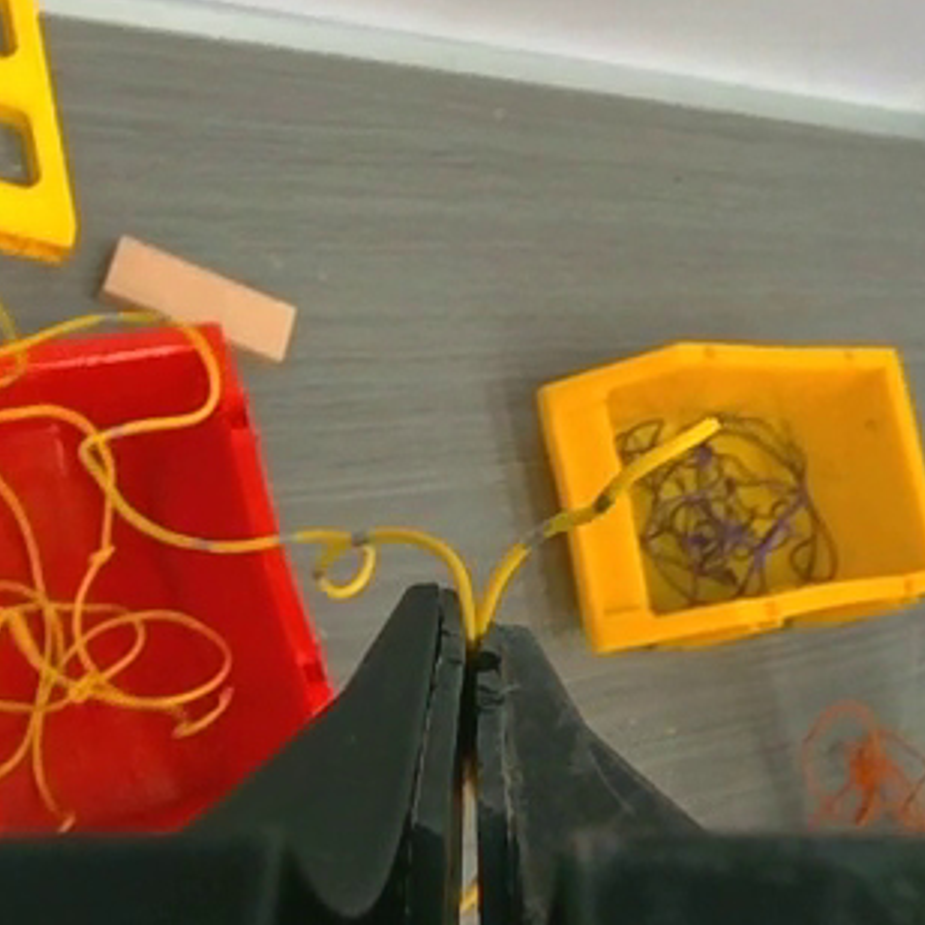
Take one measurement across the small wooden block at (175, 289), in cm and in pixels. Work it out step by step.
True size ≈ 7.4 cm
Edge pixels: (109, 264), (288, 333)
Apparent size = √((288 − 109)² + (333 − 264)²) = 192 px
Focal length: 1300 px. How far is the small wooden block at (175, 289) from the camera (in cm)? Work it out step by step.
Depth = focal length × true size ÷ apparent size = 1300 × 7.4 ÷ 192 = 50.1 cm
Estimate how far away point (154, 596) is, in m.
0.472
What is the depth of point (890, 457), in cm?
62.3
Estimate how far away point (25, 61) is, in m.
0.498
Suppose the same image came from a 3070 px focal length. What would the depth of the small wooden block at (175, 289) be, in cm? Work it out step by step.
Depth = focal length × true size ÷ apparent size = 3070 × 7.4 ÷ 192 = 118.3 cm
